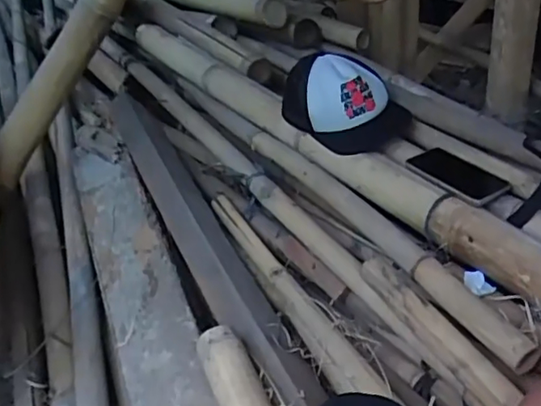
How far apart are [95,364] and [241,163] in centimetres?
48.1

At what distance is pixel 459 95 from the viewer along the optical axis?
205.9cm

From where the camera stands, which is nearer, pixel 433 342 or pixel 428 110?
pixel 433 342

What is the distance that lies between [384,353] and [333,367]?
89mm

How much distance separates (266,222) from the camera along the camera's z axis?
40.78 inches

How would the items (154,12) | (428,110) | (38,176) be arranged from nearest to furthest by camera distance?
(428,110) → (38,176) → (154,12)

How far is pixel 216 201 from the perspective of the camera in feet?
3.634

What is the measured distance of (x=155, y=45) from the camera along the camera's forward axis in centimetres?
147.6

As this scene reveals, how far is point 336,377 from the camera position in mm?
777

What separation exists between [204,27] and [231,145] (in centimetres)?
44.0

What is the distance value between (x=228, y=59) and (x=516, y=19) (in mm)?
636

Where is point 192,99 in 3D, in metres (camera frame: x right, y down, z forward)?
(-0.179, -0.245, 1.387)

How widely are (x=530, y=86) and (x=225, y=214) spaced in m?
0.638

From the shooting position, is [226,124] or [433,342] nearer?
[433,342]

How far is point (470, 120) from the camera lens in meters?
0.923

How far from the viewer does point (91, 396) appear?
77.8 centimetres

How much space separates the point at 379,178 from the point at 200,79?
1.946ft

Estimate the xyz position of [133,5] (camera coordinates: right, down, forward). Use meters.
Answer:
(-0.399, -0.589, 1.771)

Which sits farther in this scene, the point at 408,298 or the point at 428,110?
the point at 428,110

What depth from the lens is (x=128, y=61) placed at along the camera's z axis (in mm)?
1463

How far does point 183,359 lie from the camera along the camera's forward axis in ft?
2.565

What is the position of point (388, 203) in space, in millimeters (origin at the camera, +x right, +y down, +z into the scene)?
(190, 0, 917)

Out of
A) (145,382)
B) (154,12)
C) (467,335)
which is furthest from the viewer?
(154,12)
